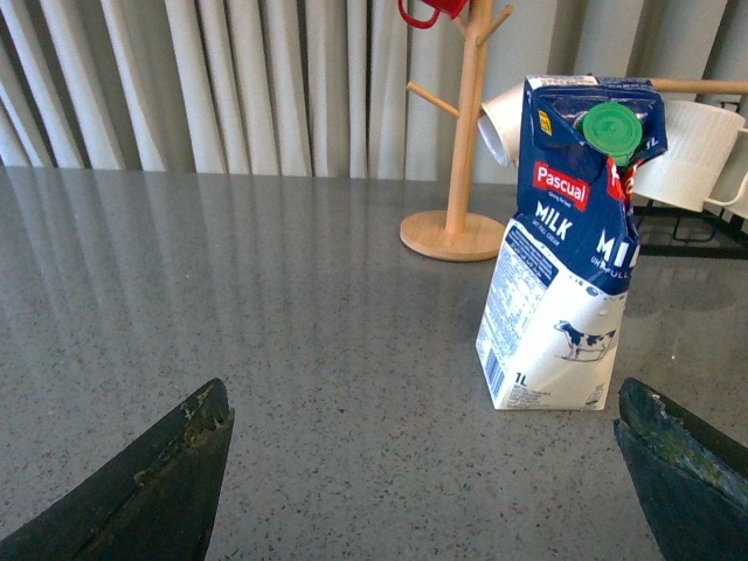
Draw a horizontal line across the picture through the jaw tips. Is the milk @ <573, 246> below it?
no
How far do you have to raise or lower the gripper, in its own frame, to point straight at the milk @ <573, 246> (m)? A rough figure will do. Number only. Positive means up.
-0.03
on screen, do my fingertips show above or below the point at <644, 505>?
above
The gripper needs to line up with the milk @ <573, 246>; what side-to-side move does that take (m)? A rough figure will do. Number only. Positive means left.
-0.10
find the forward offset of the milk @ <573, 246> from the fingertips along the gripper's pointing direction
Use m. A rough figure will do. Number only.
0.15
